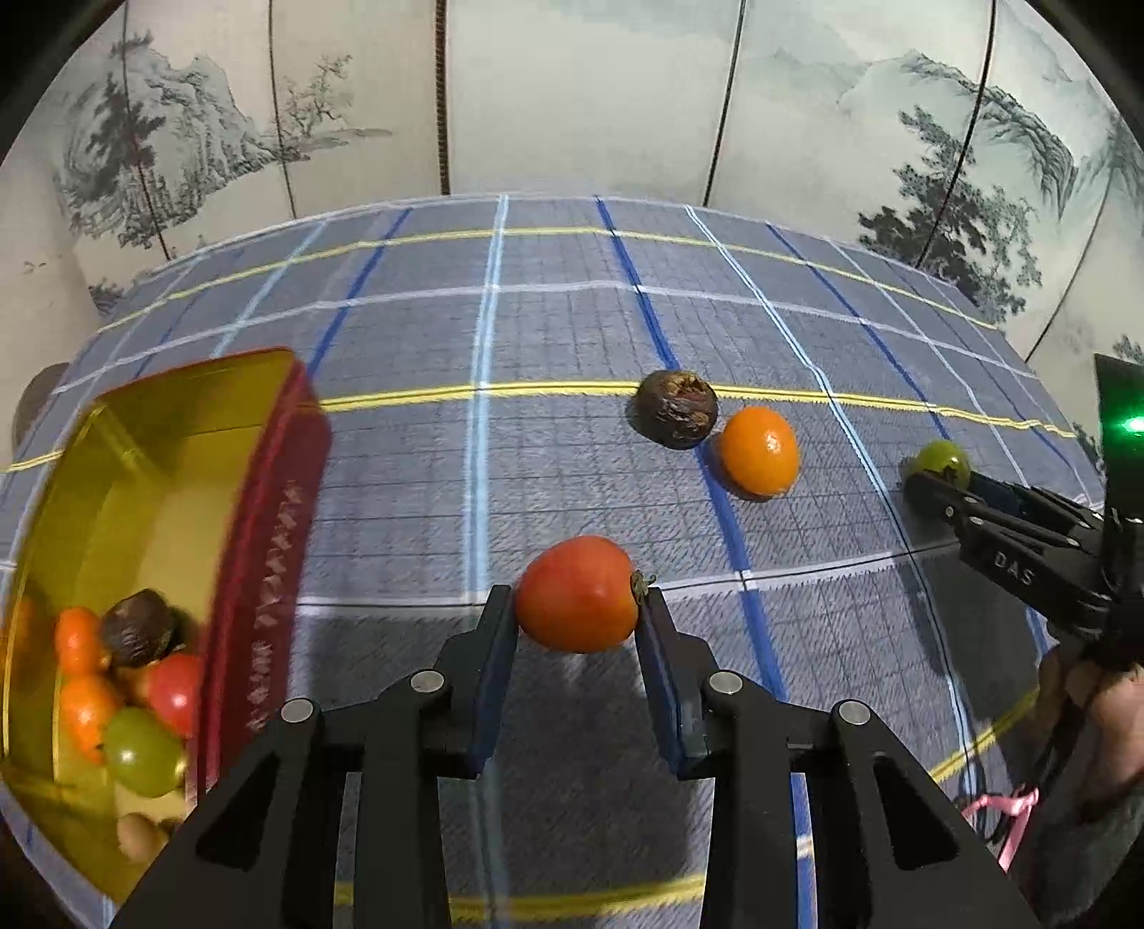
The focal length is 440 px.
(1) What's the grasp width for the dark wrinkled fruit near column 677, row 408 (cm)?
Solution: Approx. 3.8 cm.
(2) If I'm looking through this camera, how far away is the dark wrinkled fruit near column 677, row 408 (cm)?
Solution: Approx. 18.4 cm.
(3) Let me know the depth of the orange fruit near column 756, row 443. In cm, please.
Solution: Approx. 16.8 cm.
